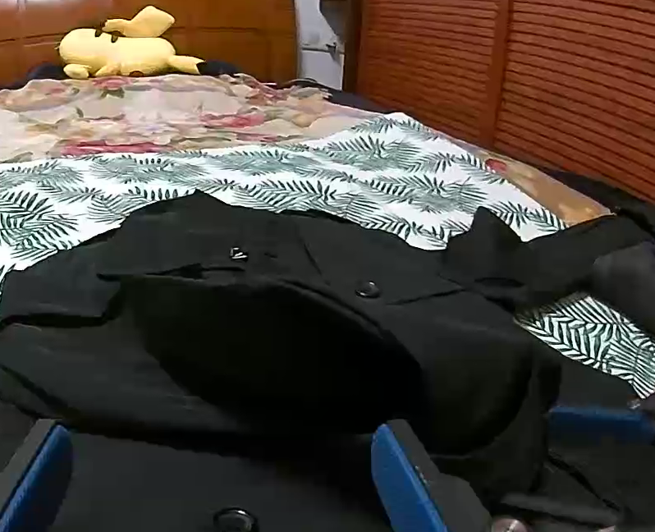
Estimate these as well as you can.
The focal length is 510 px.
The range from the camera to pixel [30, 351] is 12.0 in.
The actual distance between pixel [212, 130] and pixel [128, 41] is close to 25.8 in.
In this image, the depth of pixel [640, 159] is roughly 32.8 in.
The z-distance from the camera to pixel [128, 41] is 56.9 in.
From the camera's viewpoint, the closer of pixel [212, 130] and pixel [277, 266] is pixel [277, 266].
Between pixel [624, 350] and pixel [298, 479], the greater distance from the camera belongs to pixel [624, 350].
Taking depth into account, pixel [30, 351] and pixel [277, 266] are 10.1 in apart.
